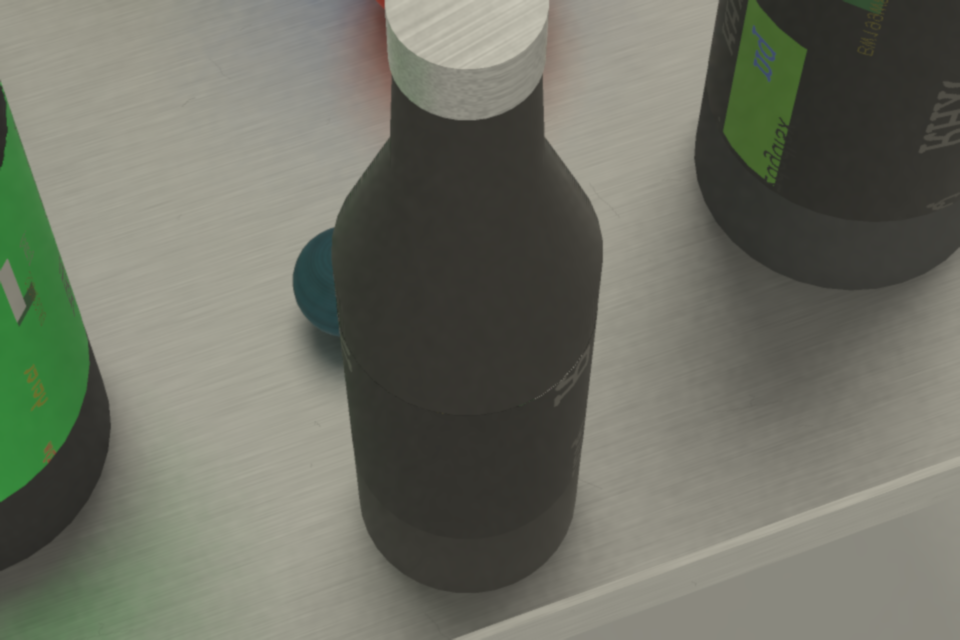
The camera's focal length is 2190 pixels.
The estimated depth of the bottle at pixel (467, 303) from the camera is 456 millimetres.
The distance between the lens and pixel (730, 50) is 581 millimetres.
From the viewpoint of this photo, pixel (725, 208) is 634 millimetres away.
